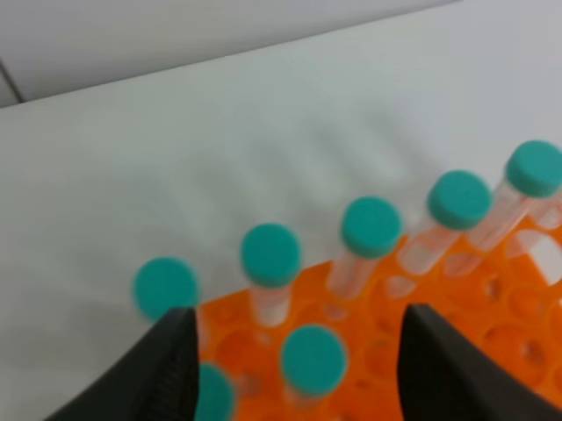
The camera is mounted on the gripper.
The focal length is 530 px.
the spot at pixel (318, 306) vs the spot at pixel (538, 48) farther = spot at pixel (538, 48)
distance between the spot at pixel (229, 242) and the spot at pixel (429, 144) (centimeters) = 14.9
Euclidean the spot at pixel (196, 77)–the spot at pixel (538, 48) (centimeters) = 25.7
